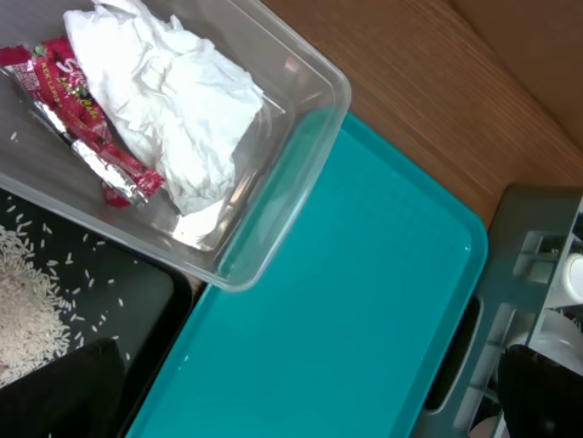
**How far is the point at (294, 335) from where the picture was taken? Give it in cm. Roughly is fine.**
41 centimetres.

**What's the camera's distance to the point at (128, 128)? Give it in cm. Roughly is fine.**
31 centimetres.

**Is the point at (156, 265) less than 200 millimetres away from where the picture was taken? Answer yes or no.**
No.

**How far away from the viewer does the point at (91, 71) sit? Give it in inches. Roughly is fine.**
11 inches.

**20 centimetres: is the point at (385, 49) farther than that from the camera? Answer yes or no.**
Yes.

